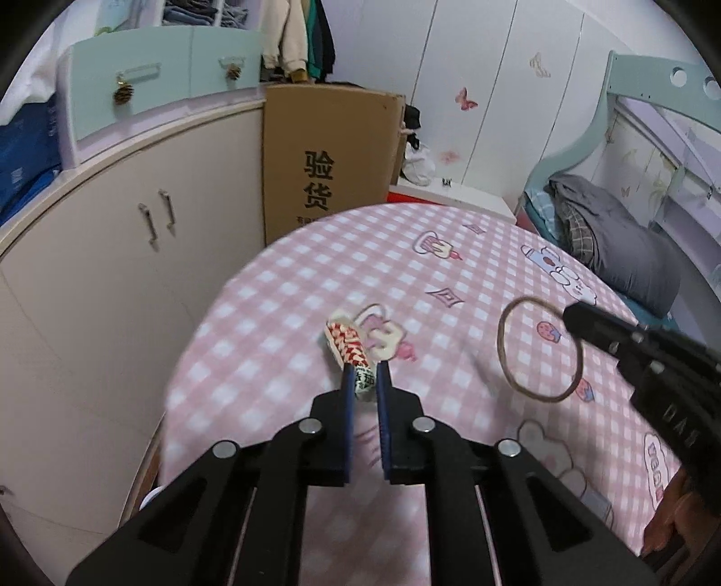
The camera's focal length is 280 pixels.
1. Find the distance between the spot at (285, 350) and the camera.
6.9 inches
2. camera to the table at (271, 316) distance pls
7.6 inches
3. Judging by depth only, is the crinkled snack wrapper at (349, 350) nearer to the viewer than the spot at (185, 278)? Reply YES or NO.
YES
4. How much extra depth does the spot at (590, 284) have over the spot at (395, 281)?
2.7 inches
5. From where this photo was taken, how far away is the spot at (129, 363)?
19.2 inches
